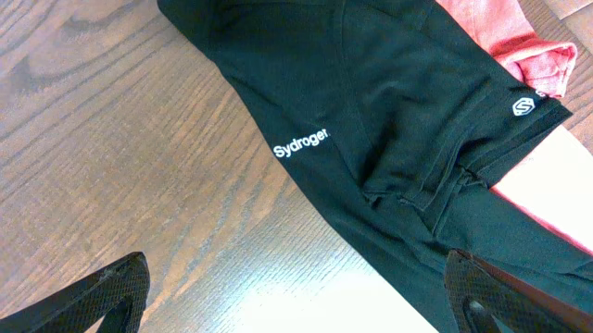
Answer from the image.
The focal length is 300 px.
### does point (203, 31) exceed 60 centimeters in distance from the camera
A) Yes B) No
B)

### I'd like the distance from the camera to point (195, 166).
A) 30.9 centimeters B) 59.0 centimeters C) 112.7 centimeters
A)

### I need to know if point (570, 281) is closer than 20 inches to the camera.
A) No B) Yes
B)

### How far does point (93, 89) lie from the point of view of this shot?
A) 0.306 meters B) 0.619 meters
A)

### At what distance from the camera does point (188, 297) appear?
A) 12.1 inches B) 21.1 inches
A)

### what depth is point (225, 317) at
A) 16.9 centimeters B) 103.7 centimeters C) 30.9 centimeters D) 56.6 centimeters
C)

